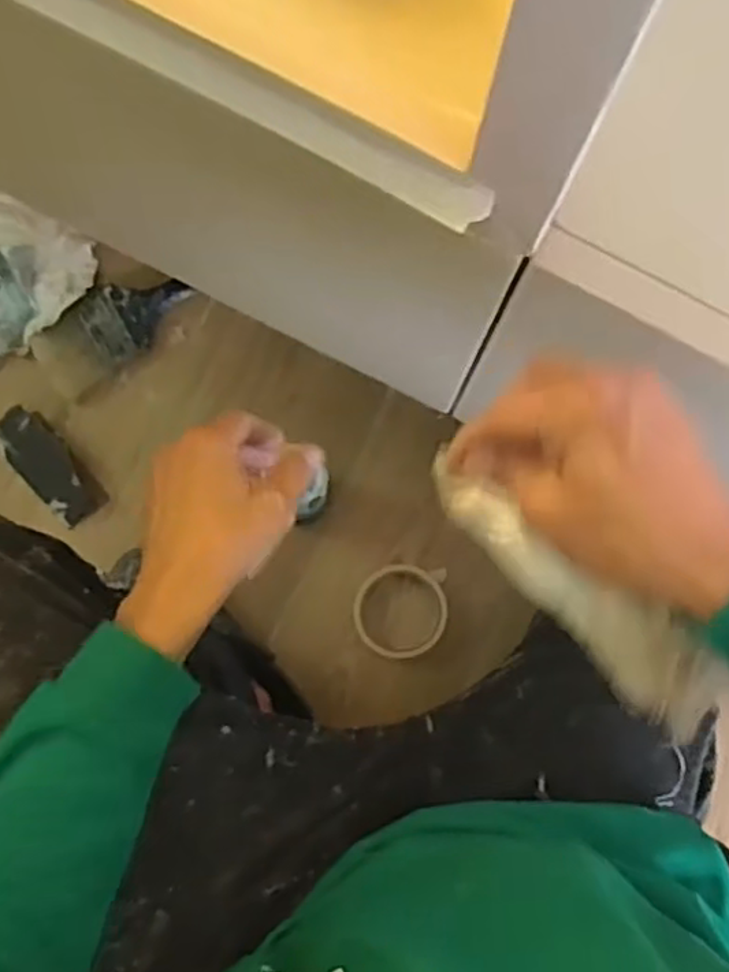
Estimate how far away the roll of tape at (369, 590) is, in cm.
85.4
